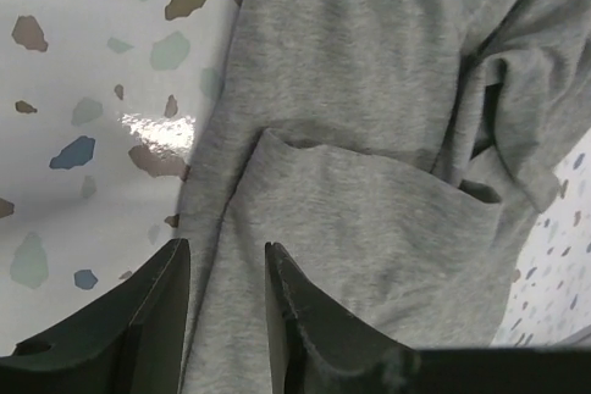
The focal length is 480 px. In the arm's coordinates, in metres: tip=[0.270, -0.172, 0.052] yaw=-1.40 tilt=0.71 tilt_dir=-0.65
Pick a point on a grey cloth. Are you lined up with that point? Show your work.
Grey cloth: at (424, 56)
Going straight down, the gripper lands at: (168, 198)
Offset right in the picture ≈ 0.125 m
Offset up in the picture ≈ 0.045 m
Picture right, in the arm's axes = (cos(yaw), sin(yaw)) = (cos(-1.40), sin(-1.40)) = (0.170, -0.985)
Picture up, in the arm's axes = (-sin(yaw), cos(yaw)) = (0.985, 0.170)
Move = offset right × picture right + offset up × picture up = 0.125 × (0.170, -0.985) + 0.045 × (0.985, 0.170) = (0.066, -0.115) m
Goal = tip + move = (0.270, -0.172) + (0.066, -0.115) = (0.336, -0.287) m
Length of the move = √(0.066² + (-0.115)²) = 0.133 m
Lined up (within 0.02 m)? 0.133 ≥ 0.02, so no
